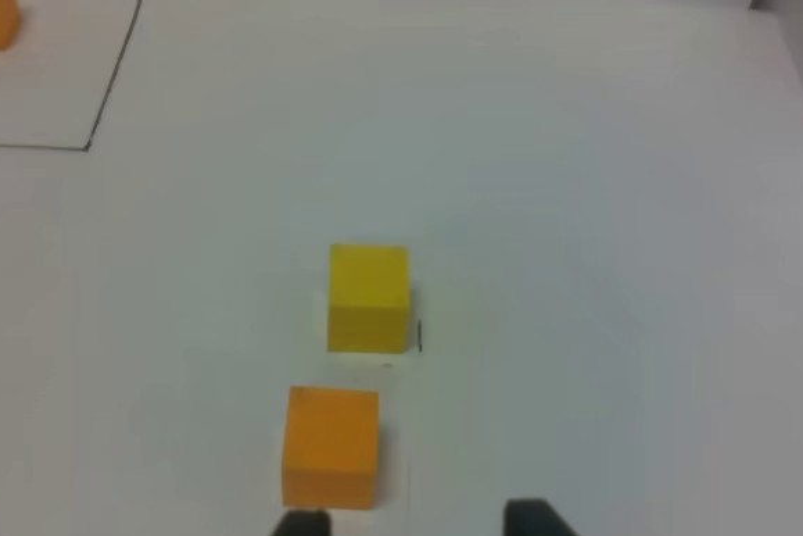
Does the width of the orange block near <330, 451> exceed 5.7 cm?
A. Yes
B. No
B
Work out which of the orange block near <330, 451> and the yellow cube is closer to the camera.
A. the orange block
B. the yellow cube
A
Tell me the width of the yellow cube in the real world.
A. 6 cm
B. 4 cm
B
what's the real distance the yellow cube near <368, 274> to the orange block near <330, 451>
A. 4 cm
B. 6 cm
C. 10 cm
D. 2 cm
C
